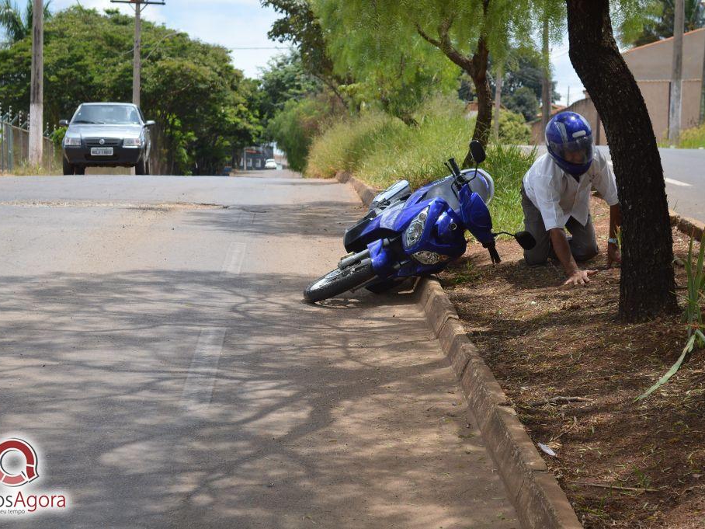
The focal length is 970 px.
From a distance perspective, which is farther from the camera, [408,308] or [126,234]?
[126,234]

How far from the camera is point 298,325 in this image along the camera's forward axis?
7.31 m

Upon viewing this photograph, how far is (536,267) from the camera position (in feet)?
28.8

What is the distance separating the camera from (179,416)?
5067 mm

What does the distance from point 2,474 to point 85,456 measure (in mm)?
396

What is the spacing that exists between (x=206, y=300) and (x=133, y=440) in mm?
3269

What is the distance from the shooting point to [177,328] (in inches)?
272

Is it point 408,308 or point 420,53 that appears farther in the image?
point 420,53

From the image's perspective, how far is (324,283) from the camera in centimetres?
805

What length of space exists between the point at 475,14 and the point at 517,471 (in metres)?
9.07

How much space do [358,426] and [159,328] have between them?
7.53ft

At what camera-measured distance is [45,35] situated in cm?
4992

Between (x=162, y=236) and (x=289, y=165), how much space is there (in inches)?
1530

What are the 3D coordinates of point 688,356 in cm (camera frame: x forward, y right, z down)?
(528, 183, 50)

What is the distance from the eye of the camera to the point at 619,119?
6.18 meters

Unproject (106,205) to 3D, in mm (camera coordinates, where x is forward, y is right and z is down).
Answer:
(13872, -3523, -846)

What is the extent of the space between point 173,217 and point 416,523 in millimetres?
9425

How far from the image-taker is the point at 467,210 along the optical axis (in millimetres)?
7722

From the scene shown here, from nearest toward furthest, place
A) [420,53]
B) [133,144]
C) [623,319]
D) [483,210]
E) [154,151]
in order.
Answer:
[623,319], [483,210], [420,53], [133,144], [154,151]

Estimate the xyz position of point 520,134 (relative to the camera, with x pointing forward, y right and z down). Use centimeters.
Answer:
(5638, 978, -754)

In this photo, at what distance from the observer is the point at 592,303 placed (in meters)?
7.05

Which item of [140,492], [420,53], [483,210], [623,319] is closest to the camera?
[140,492]

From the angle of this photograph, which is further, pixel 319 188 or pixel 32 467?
pixel 319 188
